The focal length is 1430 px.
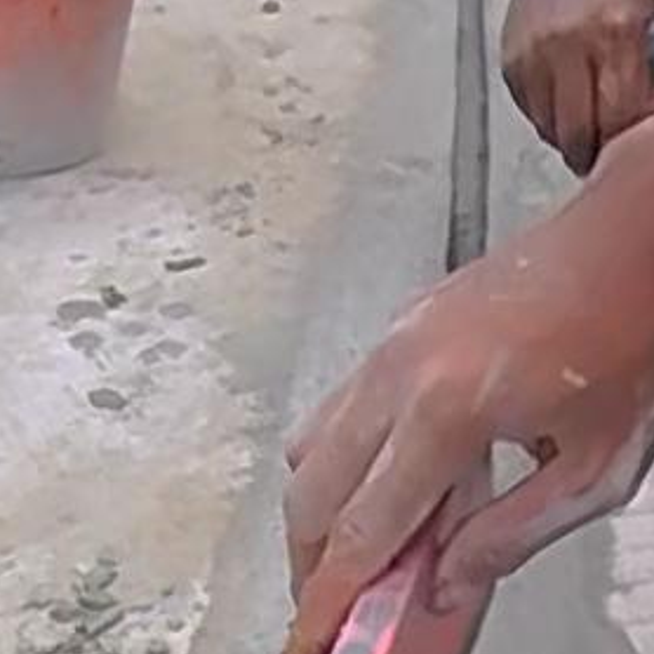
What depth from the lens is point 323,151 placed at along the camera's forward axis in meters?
1.090

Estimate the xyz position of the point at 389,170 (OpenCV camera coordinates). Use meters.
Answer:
(0.045, -0.114, 1.064)

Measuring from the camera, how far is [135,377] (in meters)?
0.773

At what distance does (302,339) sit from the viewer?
32.37 inches

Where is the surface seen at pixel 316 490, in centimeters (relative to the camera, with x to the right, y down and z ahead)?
(-0.3, 4.8, 41.7)

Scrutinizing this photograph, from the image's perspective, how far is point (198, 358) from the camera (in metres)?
0.796

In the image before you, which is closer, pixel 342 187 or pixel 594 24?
pixel 594 24

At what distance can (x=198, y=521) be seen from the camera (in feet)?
2.150

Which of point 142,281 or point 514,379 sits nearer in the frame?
point 514,379

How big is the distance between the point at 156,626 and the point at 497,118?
2.265ft

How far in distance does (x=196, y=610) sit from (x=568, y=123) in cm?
32.9

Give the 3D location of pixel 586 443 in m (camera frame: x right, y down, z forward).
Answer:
(0.073, 0.033, 0.405)

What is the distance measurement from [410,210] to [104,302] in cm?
25.3

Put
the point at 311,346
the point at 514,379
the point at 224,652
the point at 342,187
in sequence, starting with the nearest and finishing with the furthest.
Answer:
the point at 514,379 → the point at 224,652 → the point at 311,346 → the point at 342,187

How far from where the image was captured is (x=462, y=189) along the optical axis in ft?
3.550

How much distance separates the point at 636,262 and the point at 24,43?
26.33 inches

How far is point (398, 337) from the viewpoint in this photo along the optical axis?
1.366ft

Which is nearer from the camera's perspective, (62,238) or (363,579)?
(363,579)

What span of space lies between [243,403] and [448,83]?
0.604m

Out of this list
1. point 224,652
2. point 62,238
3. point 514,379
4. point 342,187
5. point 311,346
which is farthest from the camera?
point 342,187

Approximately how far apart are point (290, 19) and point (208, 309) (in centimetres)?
65.9

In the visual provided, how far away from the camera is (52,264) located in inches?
35.28

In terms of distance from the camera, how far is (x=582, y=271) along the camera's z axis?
1.352ft
